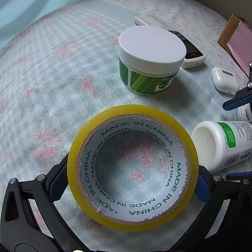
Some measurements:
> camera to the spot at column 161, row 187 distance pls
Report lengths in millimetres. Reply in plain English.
The spot at column 161, row 187 sits about 103 mm away.
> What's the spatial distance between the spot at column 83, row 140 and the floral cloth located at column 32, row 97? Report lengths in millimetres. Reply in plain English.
Close to 125 mm.
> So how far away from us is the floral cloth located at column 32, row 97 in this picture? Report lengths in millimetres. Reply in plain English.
Estimated at 129 mm.
